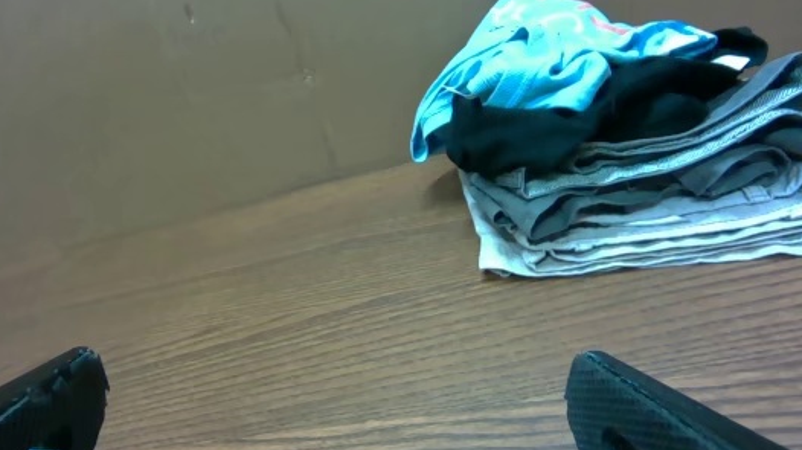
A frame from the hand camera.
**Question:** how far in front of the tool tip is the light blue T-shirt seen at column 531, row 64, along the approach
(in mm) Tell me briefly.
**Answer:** Around 289 mm forward.

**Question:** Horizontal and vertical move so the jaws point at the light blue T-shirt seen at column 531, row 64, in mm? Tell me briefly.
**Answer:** Correction is 138 mm to the right and 9 mm up.

